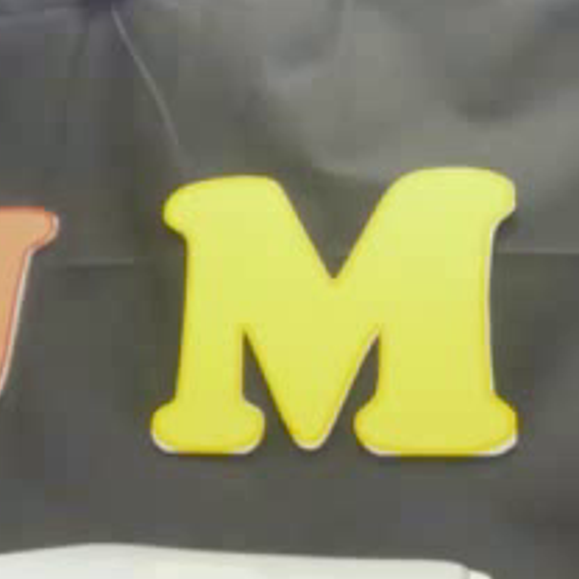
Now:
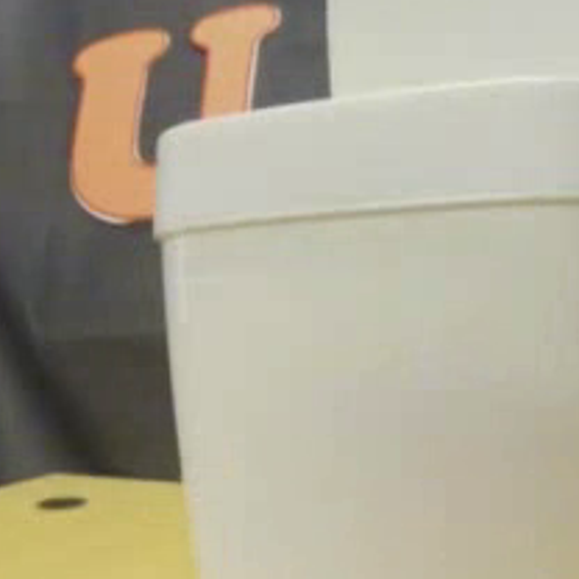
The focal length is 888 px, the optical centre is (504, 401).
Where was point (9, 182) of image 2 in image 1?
out of view
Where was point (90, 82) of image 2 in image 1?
out of view
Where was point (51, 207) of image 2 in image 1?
out of view
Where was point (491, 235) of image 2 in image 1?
out of view
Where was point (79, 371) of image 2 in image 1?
out of view
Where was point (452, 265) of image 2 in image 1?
out of view
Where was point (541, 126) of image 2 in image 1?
out of view
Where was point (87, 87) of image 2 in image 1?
out of view
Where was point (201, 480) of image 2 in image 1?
out of view
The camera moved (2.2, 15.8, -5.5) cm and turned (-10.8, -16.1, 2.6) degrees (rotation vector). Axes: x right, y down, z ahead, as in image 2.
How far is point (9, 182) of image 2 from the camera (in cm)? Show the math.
Match in image 1: out of view, so can't triangulate
Depth ~ 107.8 cm
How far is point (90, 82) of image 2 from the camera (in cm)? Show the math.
Match in image 1: out of view, so can't triangulate
Depth ~ 103.5 cm
